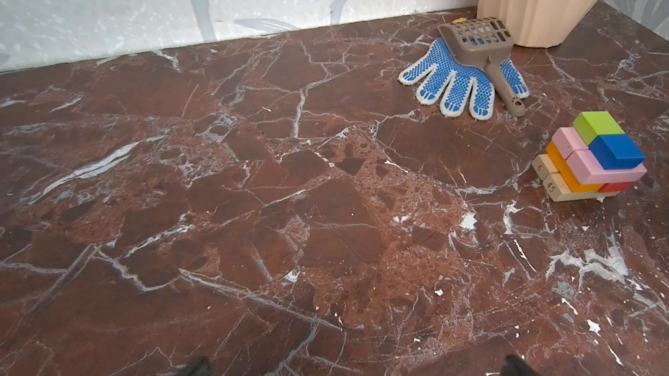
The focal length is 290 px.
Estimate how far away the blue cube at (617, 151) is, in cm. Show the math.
Real size ≈ 3.3 cm
Opposite edges: (616, 134), (618, 169)
Size in the image = √((618 - 616)² + (169 - 134)²) = 35 px
Depth = focal length · real size / size in the image = 290 · 3.3 / 35 = 27.3 cm
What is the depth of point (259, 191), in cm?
28.9
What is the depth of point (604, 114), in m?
0.296
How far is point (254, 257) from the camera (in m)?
0.252
